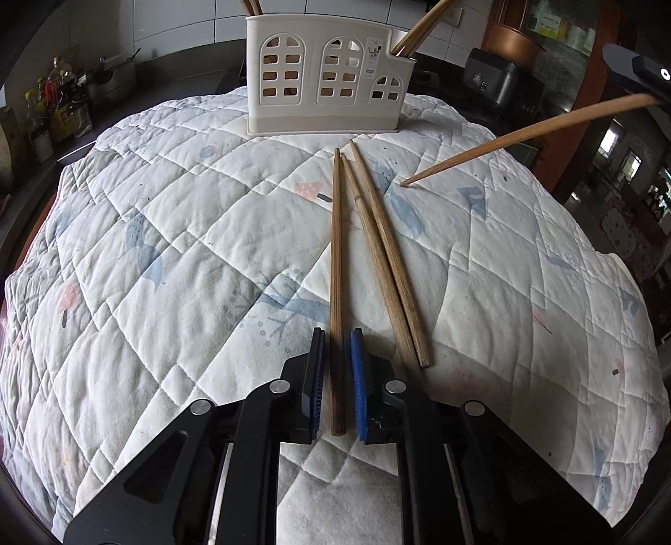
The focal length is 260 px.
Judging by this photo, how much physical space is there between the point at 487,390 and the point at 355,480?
87mm

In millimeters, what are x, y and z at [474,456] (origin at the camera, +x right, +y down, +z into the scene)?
(34, 47, 46)

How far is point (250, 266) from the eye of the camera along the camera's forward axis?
14.9 centimetres

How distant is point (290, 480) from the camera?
8.4 centimetres

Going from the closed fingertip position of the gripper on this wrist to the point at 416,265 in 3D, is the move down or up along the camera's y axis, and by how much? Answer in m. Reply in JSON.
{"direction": "up", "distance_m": 0.039}

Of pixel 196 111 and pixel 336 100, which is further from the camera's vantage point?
pixel 196 111

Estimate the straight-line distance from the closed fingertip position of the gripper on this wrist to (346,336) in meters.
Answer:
0.005

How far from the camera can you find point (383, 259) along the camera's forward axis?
0.161m

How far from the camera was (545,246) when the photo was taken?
210 mm

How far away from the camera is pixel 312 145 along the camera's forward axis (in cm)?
24.9

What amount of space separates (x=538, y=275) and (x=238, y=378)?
242 millimetres

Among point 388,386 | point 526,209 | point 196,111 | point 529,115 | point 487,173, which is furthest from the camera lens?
point 529,115

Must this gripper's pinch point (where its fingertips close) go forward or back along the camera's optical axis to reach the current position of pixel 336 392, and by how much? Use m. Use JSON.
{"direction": "back", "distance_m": 0.022}

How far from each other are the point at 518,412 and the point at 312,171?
243 mm

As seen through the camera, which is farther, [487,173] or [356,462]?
[487,173]

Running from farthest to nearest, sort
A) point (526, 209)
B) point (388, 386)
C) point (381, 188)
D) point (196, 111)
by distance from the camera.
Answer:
point (196, 111) → point (526, 209) → point (381, 188) → point (388, 386)

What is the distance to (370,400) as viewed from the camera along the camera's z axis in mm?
73

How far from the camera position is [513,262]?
0.603 ft

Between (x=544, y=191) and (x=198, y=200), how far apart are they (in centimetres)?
46.1

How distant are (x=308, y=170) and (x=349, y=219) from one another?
7.1 cm

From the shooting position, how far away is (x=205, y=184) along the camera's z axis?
19.3 cm

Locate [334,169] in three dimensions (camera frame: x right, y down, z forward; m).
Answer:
(-0.003, -0.091, 0.218)

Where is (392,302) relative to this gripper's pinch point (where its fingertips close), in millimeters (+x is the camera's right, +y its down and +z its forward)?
(30, -18, 11)

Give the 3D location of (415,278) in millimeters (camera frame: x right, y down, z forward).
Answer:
(49, 4, 160)

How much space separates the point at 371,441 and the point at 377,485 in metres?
0.050

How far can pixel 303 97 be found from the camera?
0.232 meters

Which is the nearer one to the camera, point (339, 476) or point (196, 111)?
point (339, 476)
